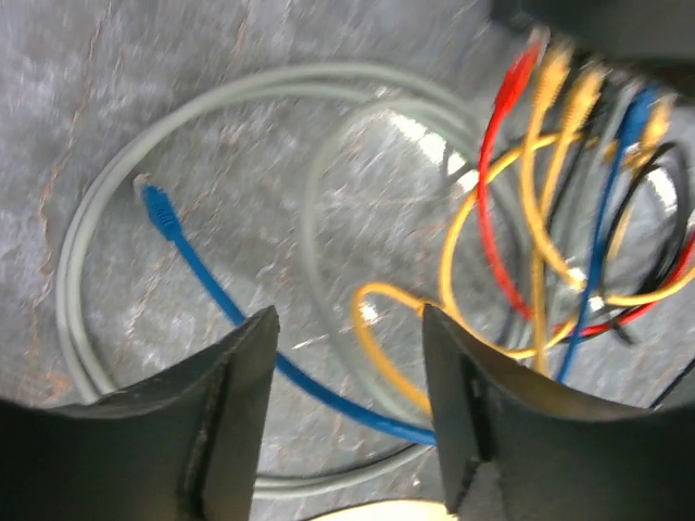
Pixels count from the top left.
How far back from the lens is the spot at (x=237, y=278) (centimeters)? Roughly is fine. I'd say 25 centimeters.
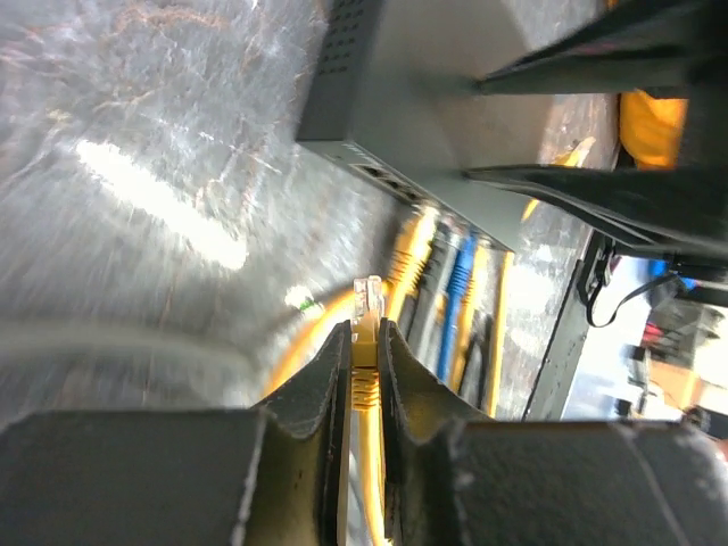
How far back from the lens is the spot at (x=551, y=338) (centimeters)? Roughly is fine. I'd say 45 centimeters.
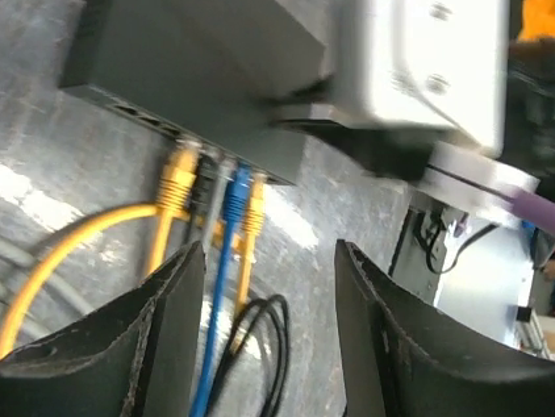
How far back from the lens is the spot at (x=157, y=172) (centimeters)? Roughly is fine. I'd say 28 centimeters.
